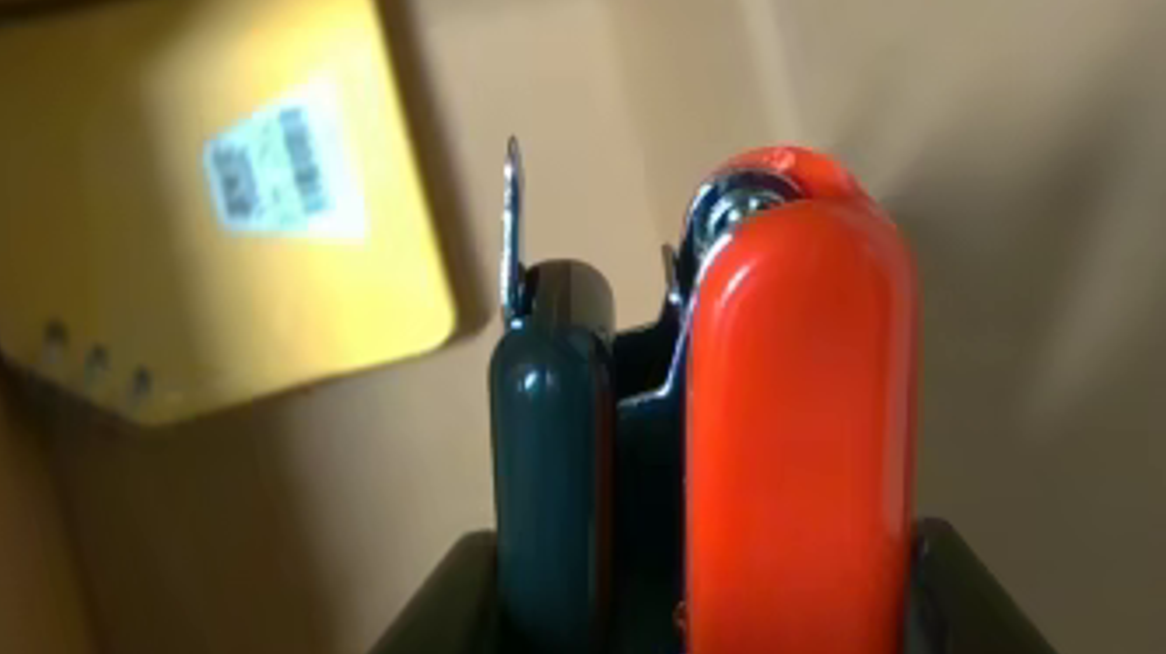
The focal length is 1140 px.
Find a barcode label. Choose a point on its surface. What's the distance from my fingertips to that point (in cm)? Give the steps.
Where the fingertips would meet: at (687, 621), depth ≈ 9.5 cm
Barcode label: at (274, 159), depth ≈ 21.2 cm
Forward = object depth - fingertip depth = 21.2 - 9.5 = 11.7 cm
Right of the fingertips ≈ -7.7 cm
Down from the fingertips ≈ -4.3 cm
Distance = √(forward² + right² + down²) = √(11.7² + (-7.7)² + (-4.3)²) = 14.7 cm
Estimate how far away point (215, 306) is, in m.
0.210
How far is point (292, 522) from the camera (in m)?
0.227
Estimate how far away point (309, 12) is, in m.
0.214
